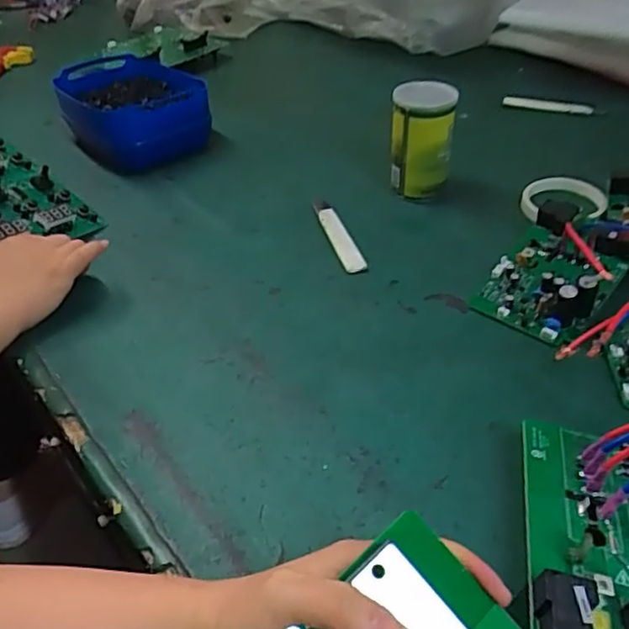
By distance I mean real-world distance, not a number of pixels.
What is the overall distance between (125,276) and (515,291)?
37.4 centimetres

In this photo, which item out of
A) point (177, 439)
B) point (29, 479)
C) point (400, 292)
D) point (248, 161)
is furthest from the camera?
point (29, 479)

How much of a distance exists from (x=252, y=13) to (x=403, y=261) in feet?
2.745

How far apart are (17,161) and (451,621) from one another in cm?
65.1

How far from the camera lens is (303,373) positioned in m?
0.509

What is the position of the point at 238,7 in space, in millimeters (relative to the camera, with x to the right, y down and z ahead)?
(-146, -589, 1198)

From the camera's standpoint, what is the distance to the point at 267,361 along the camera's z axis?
1.722ft

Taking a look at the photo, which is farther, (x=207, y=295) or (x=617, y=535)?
(x=207, y=295)

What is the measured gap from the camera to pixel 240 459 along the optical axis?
1.474 ft

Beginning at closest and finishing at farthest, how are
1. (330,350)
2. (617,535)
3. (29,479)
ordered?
(617,535) → (330,350) → (29,479)

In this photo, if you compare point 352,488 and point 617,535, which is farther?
point 352,488

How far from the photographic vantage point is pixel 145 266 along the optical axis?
63.5 centimetres

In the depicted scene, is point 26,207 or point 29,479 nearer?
point 26,207

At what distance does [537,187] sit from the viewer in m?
0.693

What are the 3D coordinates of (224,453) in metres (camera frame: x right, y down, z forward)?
(-0.065, 0.101, 0.453)

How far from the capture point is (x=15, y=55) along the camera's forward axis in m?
1.120

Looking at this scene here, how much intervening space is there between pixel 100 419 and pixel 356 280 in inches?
10.39

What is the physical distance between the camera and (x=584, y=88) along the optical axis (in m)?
0.883

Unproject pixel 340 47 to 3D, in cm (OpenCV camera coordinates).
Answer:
(4.7, -49.1, 114.7)

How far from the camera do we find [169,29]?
1.182 metres

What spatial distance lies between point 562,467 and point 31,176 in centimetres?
61.0

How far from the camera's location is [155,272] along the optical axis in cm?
62.5

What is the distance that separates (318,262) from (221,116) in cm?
42.5
